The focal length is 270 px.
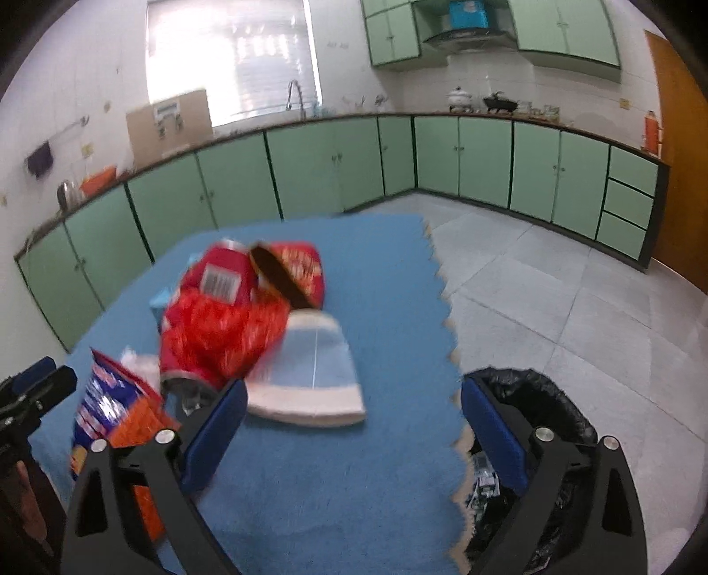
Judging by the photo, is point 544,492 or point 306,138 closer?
point 544,492

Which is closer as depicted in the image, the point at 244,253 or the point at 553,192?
the point at 244,253

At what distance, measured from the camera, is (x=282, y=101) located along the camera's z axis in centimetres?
172.7

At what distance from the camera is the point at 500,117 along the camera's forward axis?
139.8 centimetres

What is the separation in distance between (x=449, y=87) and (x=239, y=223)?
2339mm

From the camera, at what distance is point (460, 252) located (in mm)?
1377

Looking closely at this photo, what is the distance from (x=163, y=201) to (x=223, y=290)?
4.661 feet

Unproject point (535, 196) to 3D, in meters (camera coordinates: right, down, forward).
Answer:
(1.283, -0.747, 1.516)

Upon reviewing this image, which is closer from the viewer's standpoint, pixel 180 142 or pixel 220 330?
pixel 220 330

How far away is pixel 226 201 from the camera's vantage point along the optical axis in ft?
4.586

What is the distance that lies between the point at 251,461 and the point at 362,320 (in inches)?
6.18

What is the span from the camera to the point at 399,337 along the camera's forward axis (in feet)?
0.743

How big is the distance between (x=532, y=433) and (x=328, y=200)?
194.1 cm

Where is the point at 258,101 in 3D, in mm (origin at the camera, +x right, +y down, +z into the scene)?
(-757, -1570, 1611)

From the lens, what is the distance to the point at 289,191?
162.3 cm

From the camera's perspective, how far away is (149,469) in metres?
0.046

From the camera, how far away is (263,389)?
172mm

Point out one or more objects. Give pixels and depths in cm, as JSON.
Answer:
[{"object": "black-lined bin", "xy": [531, 407], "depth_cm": 37.9}]
